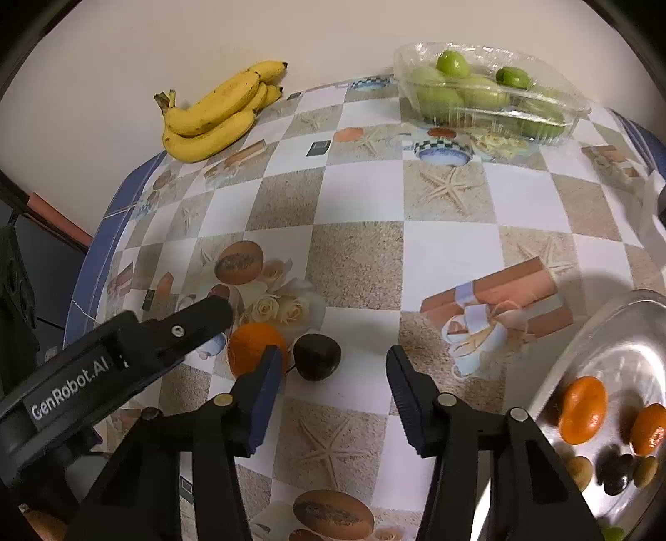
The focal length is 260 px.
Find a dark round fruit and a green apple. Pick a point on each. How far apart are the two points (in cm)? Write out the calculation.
Dark round fruit: at (317, 353), depth ≈ 13.6 cm
Green apple: at (491, 98), depth ≈ 13.5 cm
Offset across the image ≈ 23.6 cm
Depth offset = 13.6 − 13.5 = 0.1 cm
Straight-line distance = √(offset across the image² + depth offset²) = √(23.6² + 0.1²) = 23.6 cm
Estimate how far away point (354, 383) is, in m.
0.140
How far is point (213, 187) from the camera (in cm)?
25.8
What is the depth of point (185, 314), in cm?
10.2
